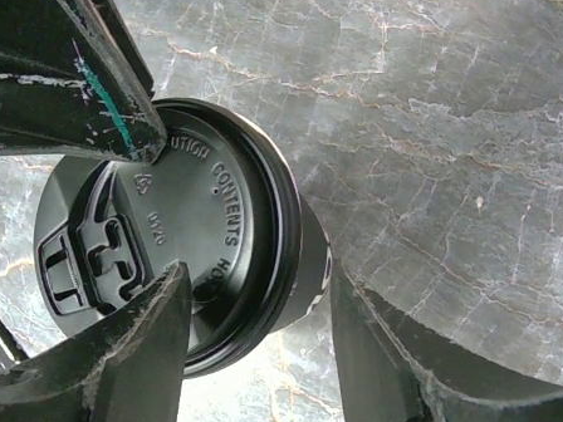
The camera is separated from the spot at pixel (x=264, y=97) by 29.6 cm.
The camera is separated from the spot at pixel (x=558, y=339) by 22.9 cm.
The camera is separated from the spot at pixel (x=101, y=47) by 12.9 cm.
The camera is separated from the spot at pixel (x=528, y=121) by 24.9 cm.
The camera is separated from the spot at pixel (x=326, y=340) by 26.2 cm.
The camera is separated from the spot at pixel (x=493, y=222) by 24.6 cm.
